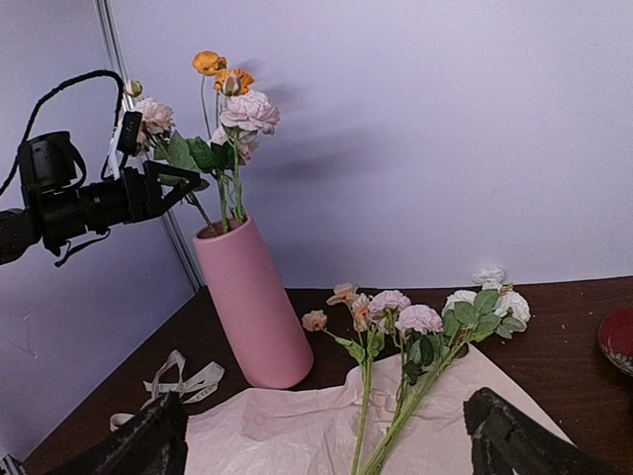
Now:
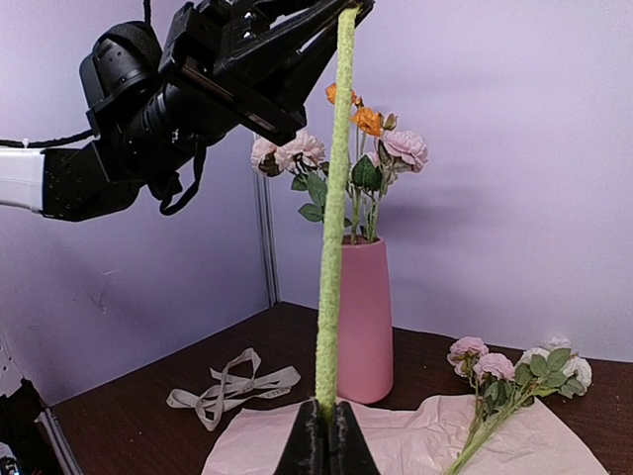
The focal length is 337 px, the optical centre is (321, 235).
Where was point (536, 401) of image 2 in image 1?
[471, 348]
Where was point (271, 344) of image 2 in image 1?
[197, 339]
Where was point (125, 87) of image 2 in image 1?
moved
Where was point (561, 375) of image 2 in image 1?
[493, 317]
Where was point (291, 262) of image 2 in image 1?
hidden
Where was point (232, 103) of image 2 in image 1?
moved
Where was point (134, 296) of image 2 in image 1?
[57, 330]
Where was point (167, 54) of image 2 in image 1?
moved
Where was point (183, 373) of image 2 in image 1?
[121, 393]
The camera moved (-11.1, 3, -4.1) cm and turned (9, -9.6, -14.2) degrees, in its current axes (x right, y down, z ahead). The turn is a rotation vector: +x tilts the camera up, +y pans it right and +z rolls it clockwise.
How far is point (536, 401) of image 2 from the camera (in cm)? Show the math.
In image 1: (471, 348)
Lens distortion: too large to triangulate
Depth by eye ≈ 43.0 cm
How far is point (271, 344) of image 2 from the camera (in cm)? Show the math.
In image 1: (197, 339)
Lens distortion: too large to triangulate
Depth by eye ≈ 73.6 cm
